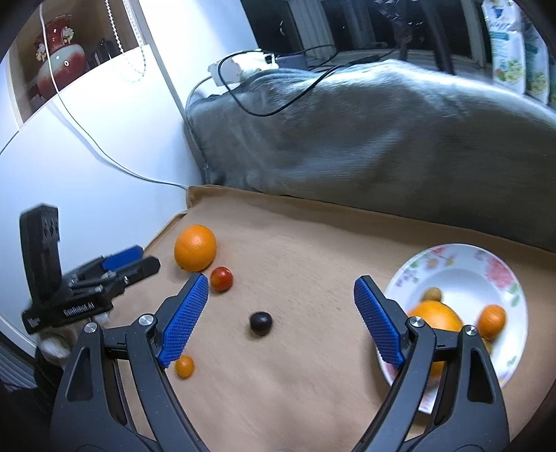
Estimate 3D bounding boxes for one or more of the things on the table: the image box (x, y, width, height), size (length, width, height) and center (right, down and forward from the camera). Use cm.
black round fruit: [250, 312, 22, 24], [2.5, 2.1, 1.8], [-1.8, 10.9, 22.0] cm

